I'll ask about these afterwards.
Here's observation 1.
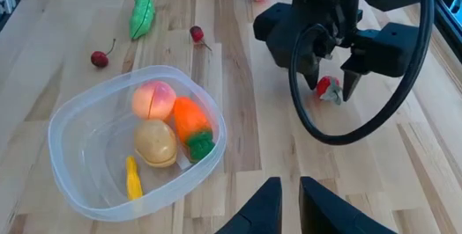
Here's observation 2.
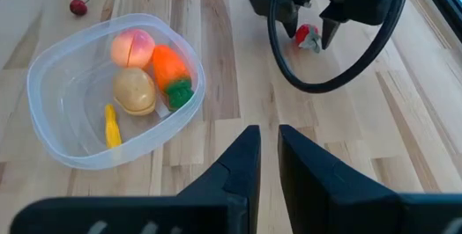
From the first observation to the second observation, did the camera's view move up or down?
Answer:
down
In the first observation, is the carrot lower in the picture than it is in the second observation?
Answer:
yes
